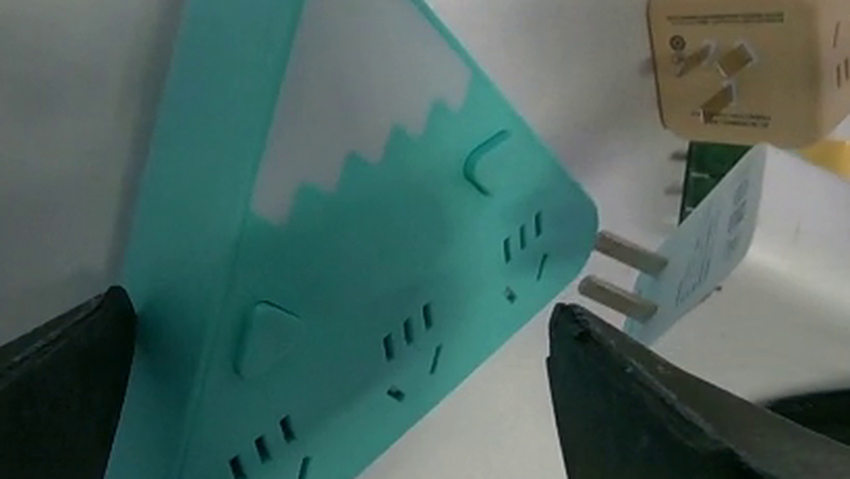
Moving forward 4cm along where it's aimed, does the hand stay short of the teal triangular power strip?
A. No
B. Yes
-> A. No
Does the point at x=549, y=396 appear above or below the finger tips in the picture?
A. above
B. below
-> B. below
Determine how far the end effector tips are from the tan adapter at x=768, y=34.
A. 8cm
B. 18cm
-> B. 18cm
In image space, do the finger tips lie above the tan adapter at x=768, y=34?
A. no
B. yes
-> A. no
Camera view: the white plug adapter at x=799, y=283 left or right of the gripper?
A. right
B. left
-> A. right
